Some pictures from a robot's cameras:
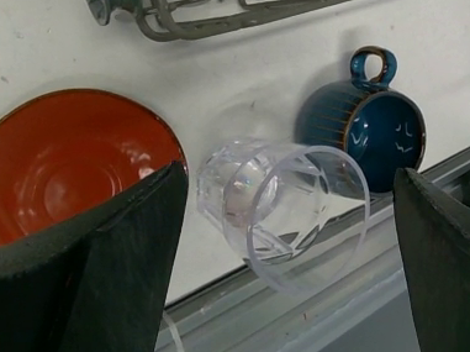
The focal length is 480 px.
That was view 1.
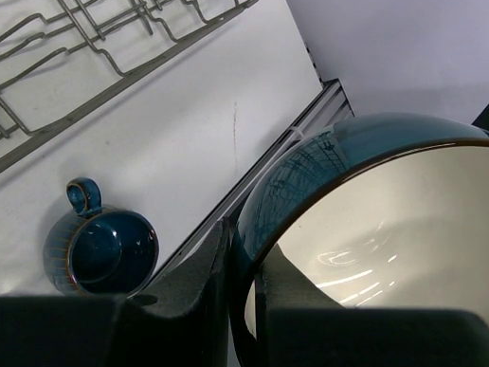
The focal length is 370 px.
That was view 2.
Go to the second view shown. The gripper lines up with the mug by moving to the left.
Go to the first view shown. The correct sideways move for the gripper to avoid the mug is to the left.
